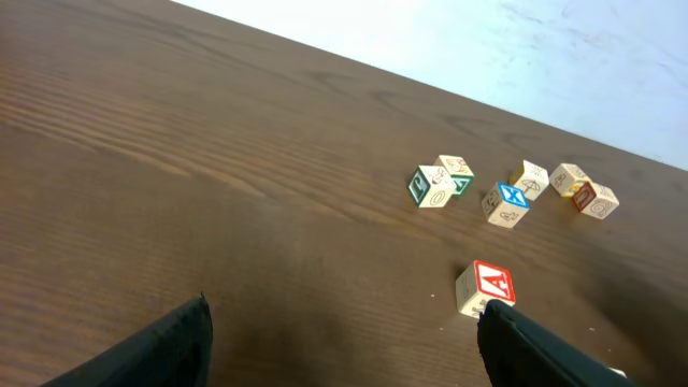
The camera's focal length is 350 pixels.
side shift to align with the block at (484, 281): right: 10.0 cm
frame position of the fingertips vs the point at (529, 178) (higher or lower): lower
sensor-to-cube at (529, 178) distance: 38.6 cm
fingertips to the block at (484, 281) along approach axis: 12.8 cm
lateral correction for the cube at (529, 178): right
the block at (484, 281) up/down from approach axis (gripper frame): down: 9.5 cm
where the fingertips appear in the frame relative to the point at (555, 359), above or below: above
